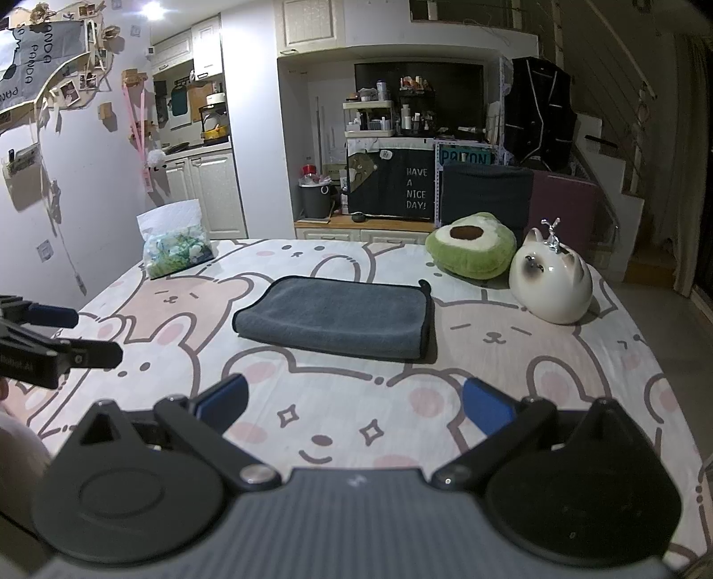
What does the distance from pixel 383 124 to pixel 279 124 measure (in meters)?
0.715

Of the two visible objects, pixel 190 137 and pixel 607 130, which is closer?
pixel 607 130

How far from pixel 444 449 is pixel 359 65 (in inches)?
101.30

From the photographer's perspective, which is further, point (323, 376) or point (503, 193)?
point (503, 193)

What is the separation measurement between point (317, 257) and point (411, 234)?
161.7 cm

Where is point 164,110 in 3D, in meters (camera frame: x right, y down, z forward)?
(-1.945, -1.954, 2.527)

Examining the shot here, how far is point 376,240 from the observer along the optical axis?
2.334m

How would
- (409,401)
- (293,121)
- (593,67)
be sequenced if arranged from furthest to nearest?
(293,121)
(593,67)
(409,401)

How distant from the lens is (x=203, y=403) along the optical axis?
9.5 centimetres

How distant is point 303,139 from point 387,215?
2.953ft

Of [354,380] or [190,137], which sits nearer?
[354,380]

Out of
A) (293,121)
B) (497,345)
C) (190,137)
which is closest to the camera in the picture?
(497,345)

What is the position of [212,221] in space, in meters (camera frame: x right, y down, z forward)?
(-1.232, -0.705, 2.600)

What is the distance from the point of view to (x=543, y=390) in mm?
378

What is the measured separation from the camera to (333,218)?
2420 mm

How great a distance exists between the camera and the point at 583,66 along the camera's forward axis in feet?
4.287

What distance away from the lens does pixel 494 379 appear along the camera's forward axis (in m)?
0.406

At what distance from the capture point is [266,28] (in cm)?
159.6

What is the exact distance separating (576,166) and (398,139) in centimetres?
121.0

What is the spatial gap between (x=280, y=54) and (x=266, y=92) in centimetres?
29.8

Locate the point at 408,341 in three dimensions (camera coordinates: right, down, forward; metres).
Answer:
(0.070, 0.051, 0.437)

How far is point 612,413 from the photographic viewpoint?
68mm

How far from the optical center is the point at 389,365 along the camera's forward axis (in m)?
0.444
